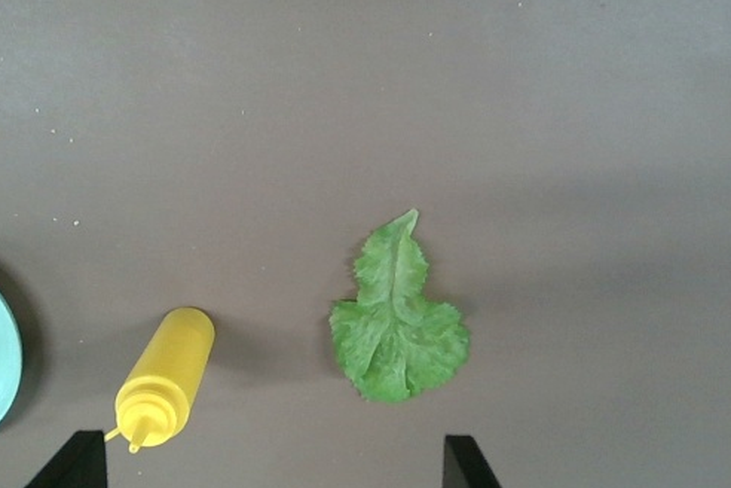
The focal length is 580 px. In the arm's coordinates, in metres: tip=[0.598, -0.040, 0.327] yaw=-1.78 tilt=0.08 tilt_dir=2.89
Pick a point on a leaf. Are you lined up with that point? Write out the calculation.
Leaf: pixel (401, 345)
Going straight down, the gripper lands at: (302, 232)
Error right in the image ≈ 0.084 m
Error up in the image ≈ -0.099 m
Image right, in the arm's axes = (cos(yaw), sin(yaw)) = (cos(-1.78), sin(-1.78)) = (-0.208, -0.978)
Image up, in the arm's axes = (-sin(yaw), cos(yaw)) = (0.978, -0.208)
Move = error right * image right + error up * image up = 0.084 * (-0.208, -0.978) + (-0.099) * (0.978, -0.208) = (-0.114, -0.062) m
Goal = tip + move = (0.598, -0.040) + (-0.114, -0.062) = (0.484, -0.102) m
Distance to move = sqrt((-0.114)^2 + (-0.062)^2) = 0.130 m
Lined up (within 0.02 m)? 0.130 >= 0.02, so no
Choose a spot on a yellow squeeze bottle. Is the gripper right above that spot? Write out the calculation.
Yellow squeeze bottle: pixel (158, 392)
Going straight down, the gripper lands at: (302, 232)
Error right in the image ≈ -0.090 m
Error up in the image ≈ -0.075 m
Image right, in the arm's axes = (cos(yaw), sin(yaw)) = (cos(-1.78), sin(-1.78)) = (-0.208, -0.978)
Image up, in the arm's axes = (-sin(yaw), cos(yaw)) = (0.978, -0.208)
Move = error right * image right + error up * image up = -0.090 * (-0.208, -0.978) + (-0.075) * (0.978, -0.208) = (-0.055, 0.104) m
Goal = tip + move = (0.598, -0.040) + (-0.055, 0.104) = (0.543, 0.064) m
Distance to move = sqrt((-0.055)^2 + 0.104^2) = 0.118 m
Lined up (within 0.02 m)? 0.118 >= 0.02, so no
